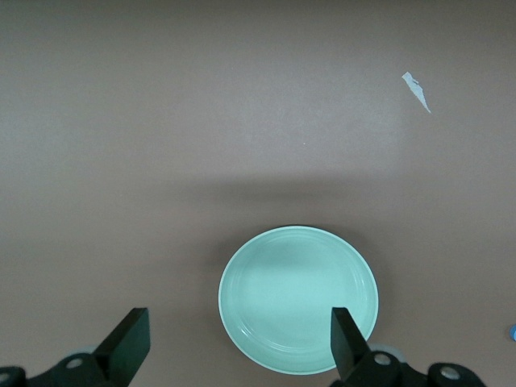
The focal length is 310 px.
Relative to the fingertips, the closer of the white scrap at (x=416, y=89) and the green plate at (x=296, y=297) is the green plate.
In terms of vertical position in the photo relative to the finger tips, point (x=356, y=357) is further down.
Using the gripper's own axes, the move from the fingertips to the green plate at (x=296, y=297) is 5.7 cm right, 9.1 cm down and 23.8 cm forward.
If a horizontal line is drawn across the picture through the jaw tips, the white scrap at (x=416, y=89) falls above it.
